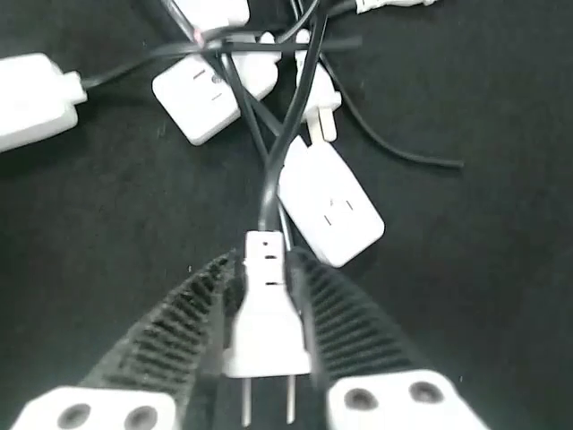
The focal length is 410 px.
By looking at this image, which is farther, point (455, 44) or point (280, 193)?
point (455, 44)

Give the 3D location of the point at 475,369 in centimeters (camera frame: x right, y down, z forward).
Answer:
(9.3, 7.7, 19.6)

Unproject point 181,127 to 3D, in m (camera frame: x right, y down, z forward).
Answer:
(-0.042, -0.034, 0.171)

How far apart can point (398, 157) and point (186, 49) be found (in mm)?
108

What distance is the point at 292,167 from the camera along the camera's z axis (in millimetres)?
168

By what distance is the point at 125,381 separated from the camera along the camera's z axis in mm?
81

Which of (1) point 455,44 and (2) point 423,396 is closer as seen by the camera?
(2) point 423,396

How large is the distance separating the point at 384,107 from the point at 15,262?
0.18 m

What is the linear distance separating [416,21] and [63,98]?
165mm

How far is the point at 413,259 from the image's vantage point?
196mm

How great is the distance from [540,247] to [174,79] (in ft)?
0.62

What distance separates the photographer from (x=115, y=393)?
7.6cm

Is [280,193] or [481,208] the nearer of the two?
[280,193]

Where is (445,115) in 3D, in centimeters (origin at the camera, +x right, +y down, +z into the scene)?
(8.1, -4.6, 20.0)

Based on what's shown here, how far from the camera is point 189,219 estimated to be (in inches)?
7.35

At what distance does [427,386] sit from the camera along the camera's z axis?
0.08m

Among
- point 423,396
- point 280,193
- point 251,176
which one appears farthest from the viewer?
point 251,176

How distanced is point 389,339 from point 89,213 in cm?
14.5

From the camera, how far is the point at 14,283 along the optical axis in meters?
0.18

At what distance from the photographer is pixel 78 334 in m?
0.18

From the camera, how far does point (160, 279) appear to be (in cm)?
18.4

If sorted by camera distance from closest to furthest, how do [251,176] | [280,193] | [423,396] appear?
1. [423,396]
2. [280,193]
3. [251,176]

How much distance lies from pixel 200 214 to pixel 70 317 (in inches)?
2.84
